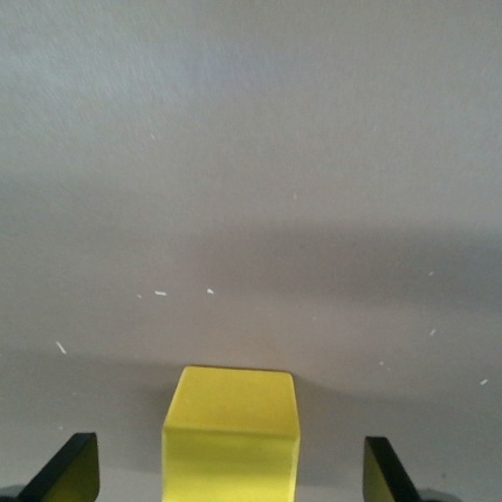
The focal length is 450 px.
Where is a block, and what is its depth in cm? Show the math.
Position in the image: (231, 456)
Edges: (162, 450), (298, 458)
Size in pixels = √((298 - 162)² + (458 - 450)²) = 136 px
Actual size ≈ 5.0 cm
Depth = focal length × actual size / size in pixels = 450 × 5.0 / 136 = 16.5 cm
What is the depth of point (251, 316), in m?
0.202
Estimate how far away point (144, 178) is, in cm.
18.6
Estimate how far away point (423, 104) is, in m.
0.177
